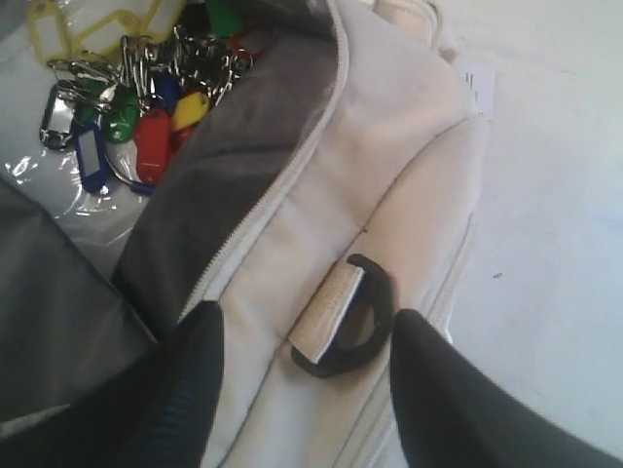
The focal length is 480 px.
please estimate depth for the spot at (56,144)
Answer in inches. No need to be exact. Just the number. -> 12
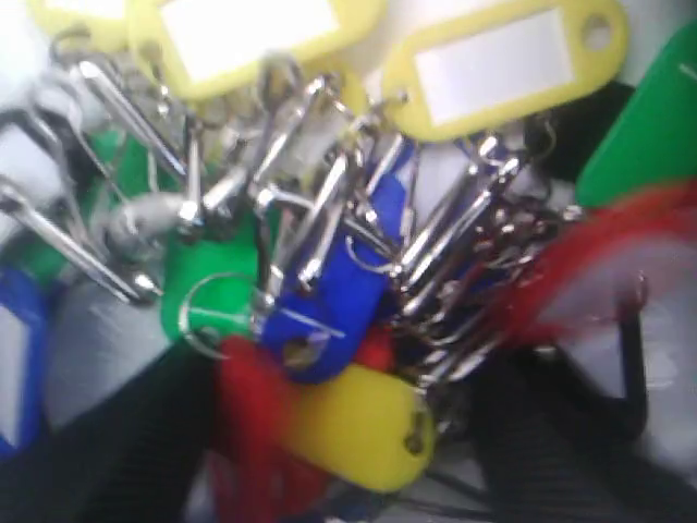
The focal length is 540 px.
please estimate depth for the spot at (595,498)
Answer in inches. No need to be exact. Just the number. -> 3
